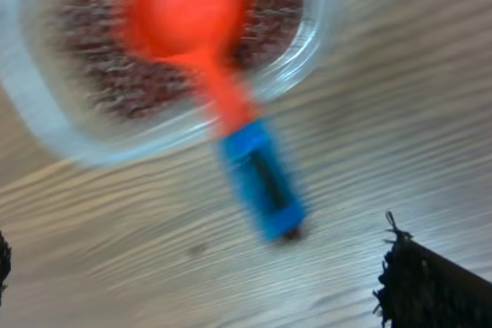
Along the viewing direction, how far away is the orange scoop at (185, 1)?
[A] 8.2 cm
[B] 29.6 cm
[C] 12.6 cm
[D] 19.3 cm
[D]
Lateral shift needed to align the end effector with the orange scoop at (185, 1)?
left 0.8 cm
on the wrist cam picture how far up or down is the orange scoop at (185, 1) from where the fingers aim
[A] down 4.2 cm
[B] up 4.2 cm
[B]
